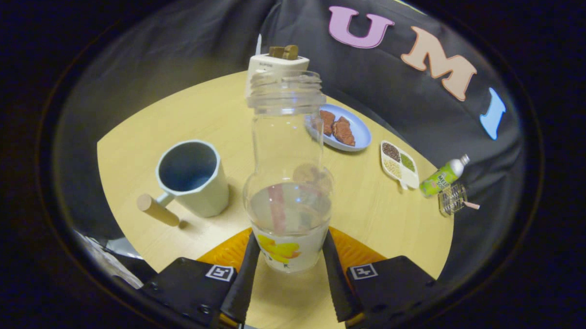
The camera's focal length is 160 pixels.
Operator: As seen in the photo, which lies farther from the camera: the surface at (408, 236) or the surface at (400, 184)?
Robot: the surface at (400, 184)
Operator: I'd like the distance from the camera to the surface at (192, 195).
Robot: ~13.6 centimeters
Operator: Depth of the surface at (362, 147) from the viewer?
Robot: ~35.5 centimeters
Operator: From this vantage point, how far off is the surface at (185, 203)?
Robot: ~14.6 centimeters
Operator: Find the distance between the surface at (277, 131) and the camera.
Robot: ~7.7 centimeters
